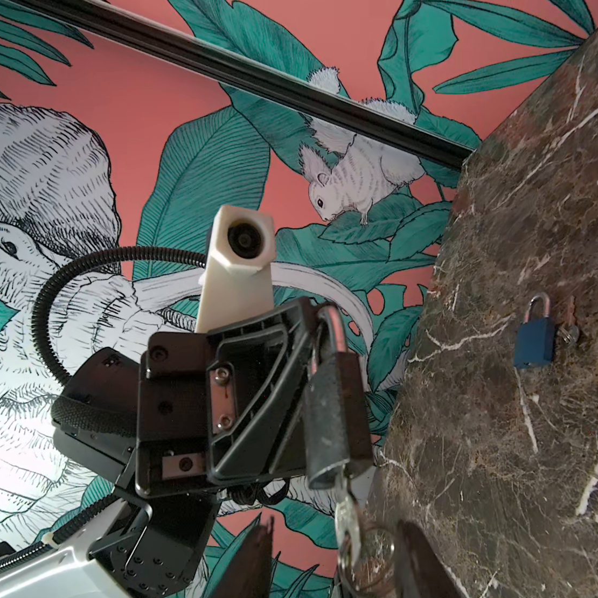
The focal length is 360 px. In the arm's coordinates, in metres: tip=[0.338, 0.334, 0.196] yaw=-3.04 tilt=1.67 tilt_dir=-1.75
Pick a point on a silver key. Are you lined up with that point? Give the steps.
Silver key: at (345, 517)
Where the gripper would land if lowered straight down: (340, 548)
Error right in the picture: about 0.009 m
Error up in the picture: about -0.002 m
Picture right, in the arm's axes = (cos(yaw), sin(yaw)) = (cos(-3.04), sin(-3.04)) = (-0.995, -0.101)
Picture up, in the arm's axes = (-sin(yaw), cos(yaw)) = (0.101, -0.995)
Move = error right * picture right + error up * picture up = 0.009 * (-0.995, -0.101) + (-0.002) * (0.101, -0.995) = (-0.009, 0.001) m
Target = tip + move = (0.338, 0.334) + (-0.009, 0.001) = (0.329, 0.335) m
Length of the move = sqrt((-0.009)^2 + 0.001^2) = 0.009 m
Lined up (within 0.02 m)? 0.009 < 0.02, so yes
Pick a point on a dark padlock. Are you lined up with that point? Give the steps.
Dark padlock: at (334, 403)
Where the gripper would land if lowered straight down: (340, 548)
Error right in the picture: about 0.032 m
Error up in the picture: about 0.006 m
Picture right, in the arm's axes = (cos(yaw), sin(yaw)) = (cos(-3.04), sin(-3.04)) = (-0.995, -0.101)
Picture up, in the arm's axes = (-sin(yaw), cos(yaw)) = (0.101, -0.995)
Move = error right * picture right + error up * picture up = 0.032 * (-0.995, -0.101) + 0.006 * (0.101, -0.995) = (-0.031, -0.009) m
Target = tip + move = (0.338, 0.334) + (-0.031, -0.009) = (0.307, 0.325) m
Length of the move = sqrt((-0.031)^2 + (-0.009)^2) = 0.032 m
Lined up (within 0.02 m)? 0.032 >= 0.02, so no
